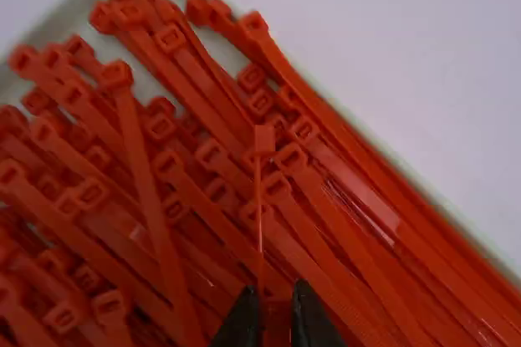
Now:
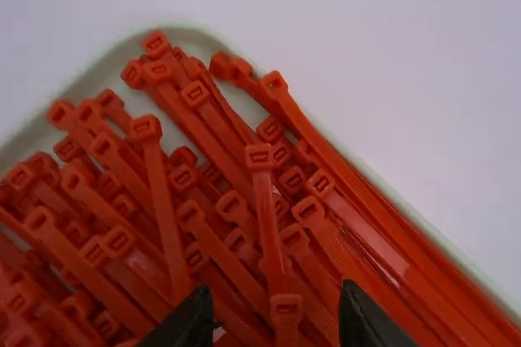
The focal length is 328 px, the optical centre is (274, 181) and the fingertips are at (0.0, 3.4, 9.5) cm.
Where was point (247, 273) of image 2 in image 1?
[230, 223]
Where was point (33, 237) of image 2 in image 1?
[4, 192]
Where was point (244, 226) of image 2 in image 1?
[225, 175]
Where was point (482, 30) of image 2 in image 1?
out of view
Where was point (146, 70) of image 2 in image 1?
[116, 13]
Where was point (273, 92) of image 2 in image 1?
[252, 34]
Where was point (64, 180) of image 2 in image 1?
[33, 131]
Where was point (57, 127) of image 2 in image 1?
[21, 76]
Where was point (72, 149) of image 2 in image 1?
[41, 100]
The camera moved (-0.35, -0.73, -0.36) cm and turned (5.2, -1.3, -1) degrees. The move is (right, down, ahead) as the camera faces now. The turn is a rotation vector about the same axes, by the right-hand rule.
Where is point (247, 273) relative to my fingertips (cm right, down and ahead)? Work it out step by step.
In image 1: (230, 223)
Lens distortion: small
With the camera's turn undone = (230, 223) rotated by (-5.2, 1.3, 1) degrees = (236, 253)
Parallax in y = 253 - 273 = -20 px
Pixels from centre = 253 - 181 = 72 px
Depth = (focal length · move down - pixels from centre · move ahead) / parallax = (328 · (-0.73) - 72 · (-0.36)) / (-20) = (-239.44 - (-25.92)) / (-20) = -213.52 / (-20) = 10.7 cm
Right of the camera = (x - centre x) · depth / focal length = (247 - 274) · 10.7 / 328 = -0.9 cm
Down from the camera = (y - centre y) · depth / focal length = (273 - 181) · 10.7 / 328 = 3.0 cm
From the fingertips = (right, down, depth) - fingertips = (-0.9, 3.0, 10.7) - (0.0, 3.4, 9.5) = (-0.9, -0.4, 1.2) cm
Would closing now pinch that exact spot? maybe
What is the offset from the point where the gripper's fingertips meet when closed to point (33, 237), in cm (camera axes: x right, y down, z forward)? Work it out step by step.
In image 1: (4, 192)
Lens distortion: small
With the camera's turn undone = (4, 192) rotated by (-5.2, 1.3, 1) degrees = (14, 217)
Parallax in y = 217 - 237 = -20 px
Pixels from centre = 217 - 181 = 36 px
Depth = (focal length · move down - pixels from centre · move ahead) / parallax = (328 · (-0.73) - 36 · (-0.36)) / (-20) = (-239.44 - (-12.96)) / (-20) = -226.48 / (-20) = 11.3 cm
Right of the camera ≈ -8.5 cm
Down from the camera ≈ 2.0 cm
From the fingertips = (right, down, depth) - fingertips = (-8.5, 2.0, 11.3) - (0.0, 3.4, 9.5) = (-8.5, -1.4, 1.8) cm
Would closing now pinch that exact spot? no
